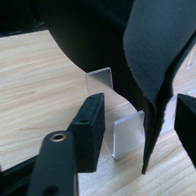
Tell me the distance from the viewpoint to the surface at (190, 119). About 8.8 cm.
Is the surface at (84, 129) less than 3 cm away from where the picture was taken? Nope.
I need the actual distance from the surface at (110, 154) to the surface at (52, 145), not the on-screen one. About 17.0 cm.
